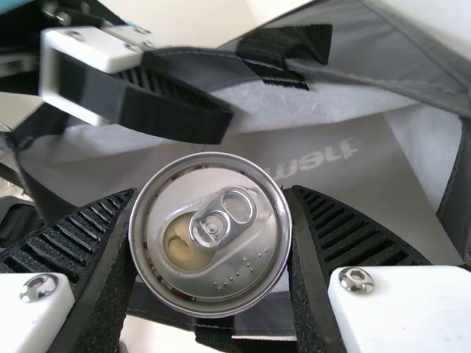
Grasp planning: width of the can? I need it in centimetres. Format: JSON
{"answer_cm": 5.3}

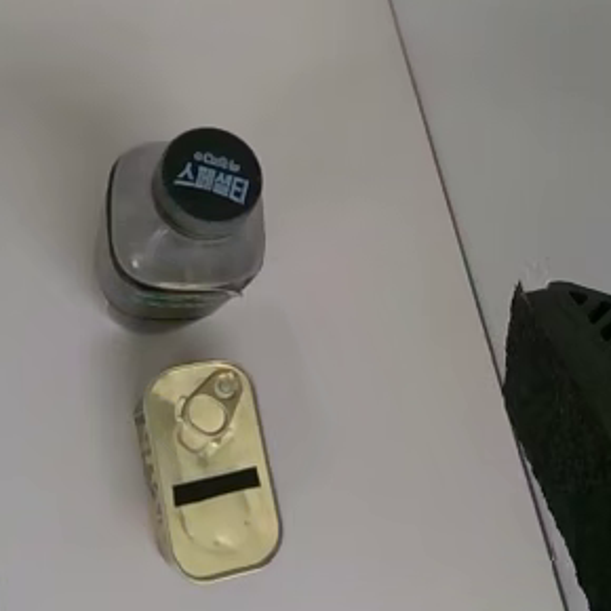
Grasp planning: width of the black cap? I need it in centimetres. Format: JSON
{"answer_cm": 3.7}

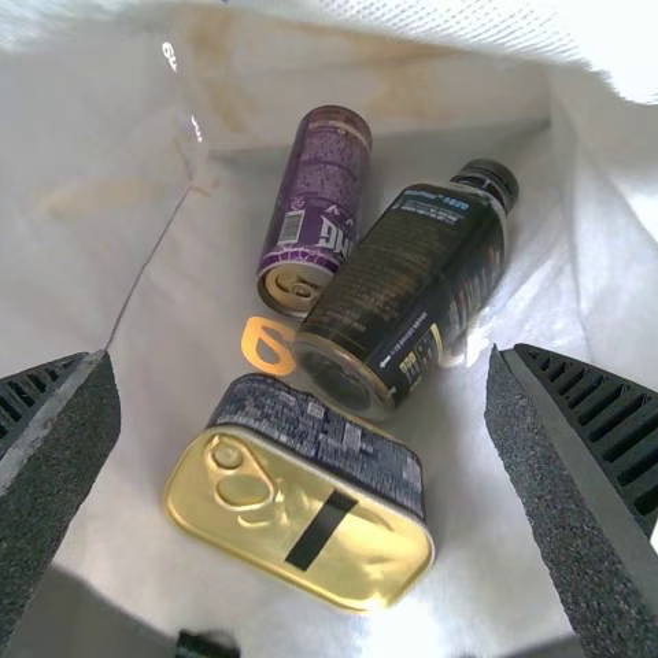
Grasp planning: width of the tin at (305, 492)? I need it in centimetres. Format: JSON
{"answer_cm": 6.6}

